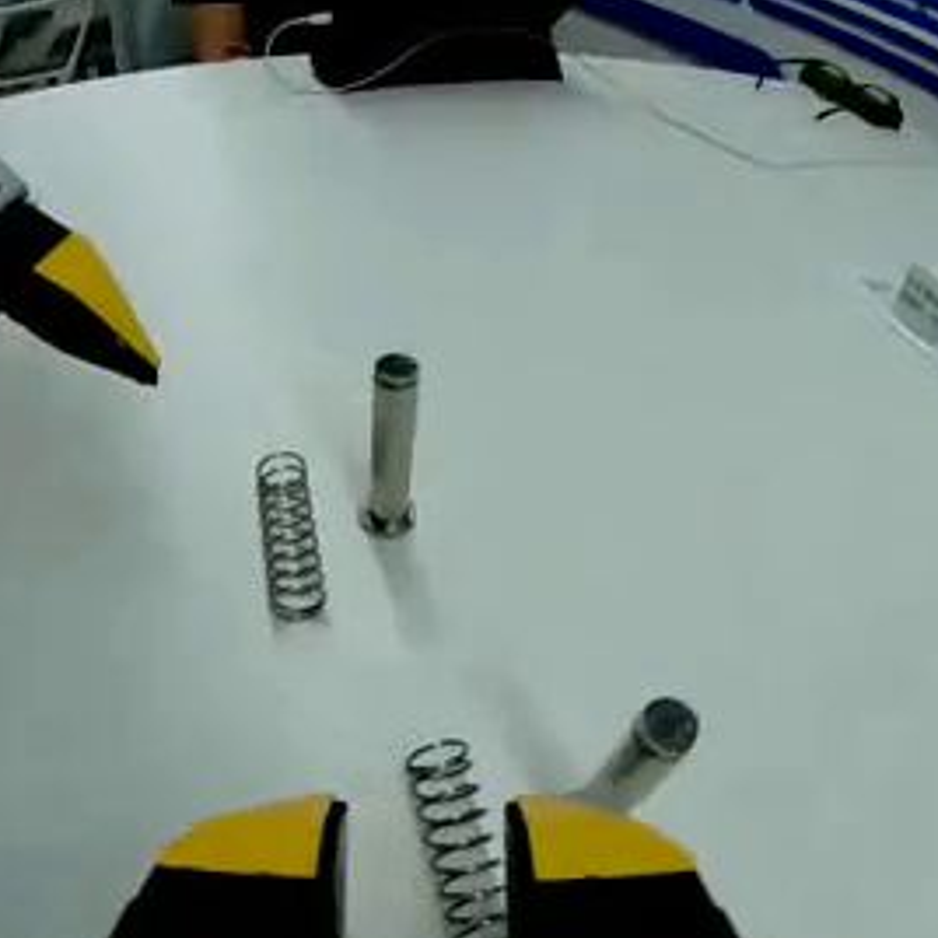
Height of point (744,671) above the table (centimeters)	0.0
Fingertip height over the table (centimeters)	3.8
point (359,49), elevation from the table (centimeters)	3.1
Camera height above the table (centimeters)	16.8
